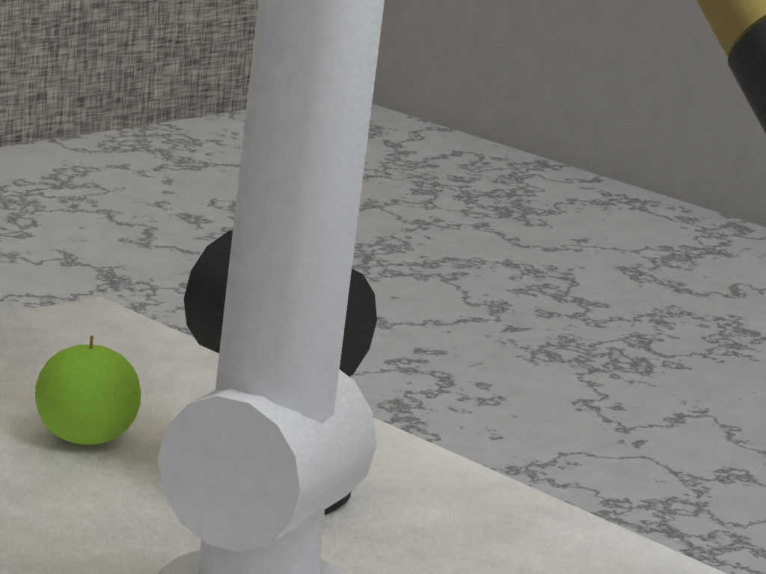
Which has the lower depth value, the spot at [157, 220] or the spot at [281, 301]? the spot at [281, 301]
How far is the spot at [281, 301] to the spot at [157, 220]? 3.82 m
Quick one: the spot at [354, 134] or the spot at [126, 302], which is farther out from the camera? the spot at [126, 302]
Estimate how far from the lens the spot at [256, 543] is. 2.19 m
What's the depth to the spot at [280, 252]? 2.15 m
